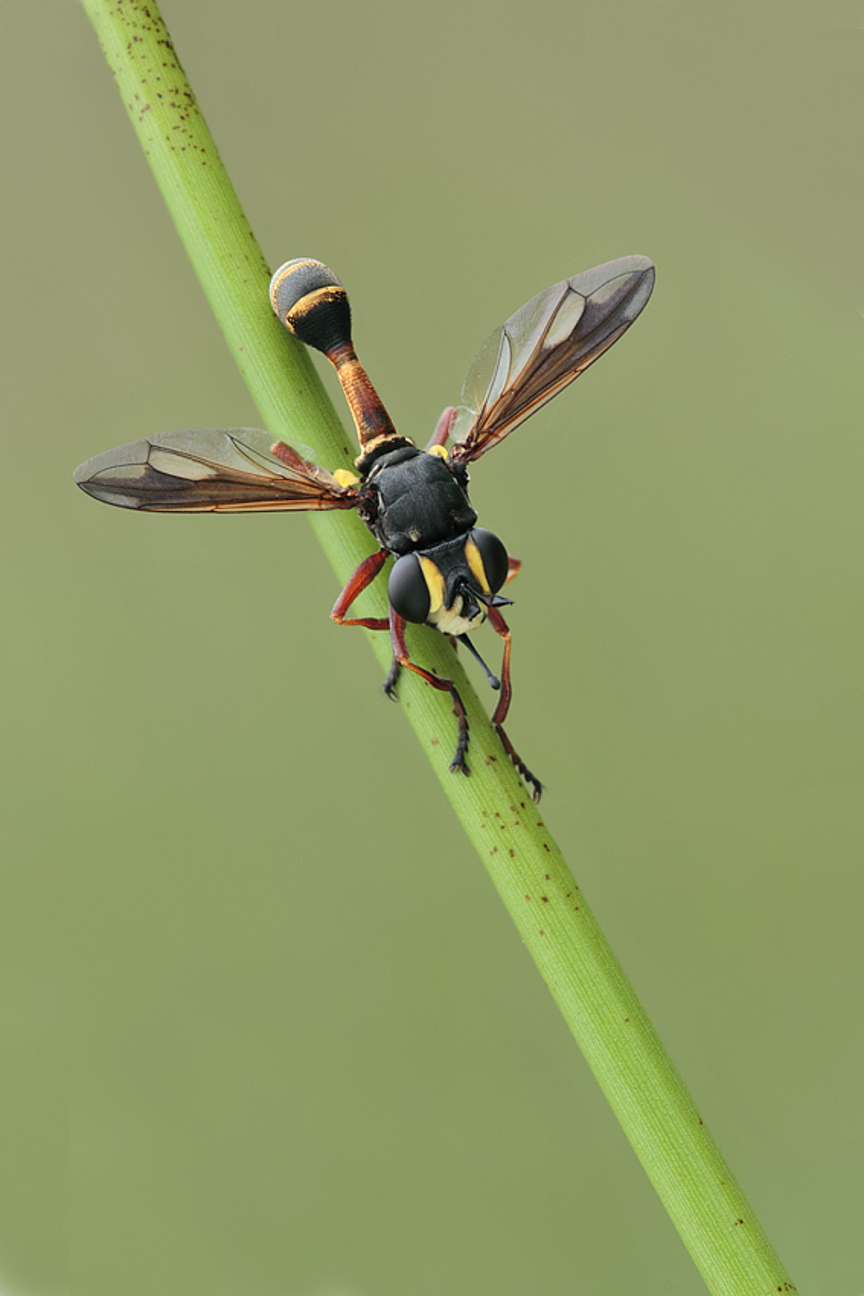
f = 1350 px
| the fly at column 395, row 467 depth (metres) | 0.05 |
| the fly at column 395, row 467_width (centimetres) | 2 |
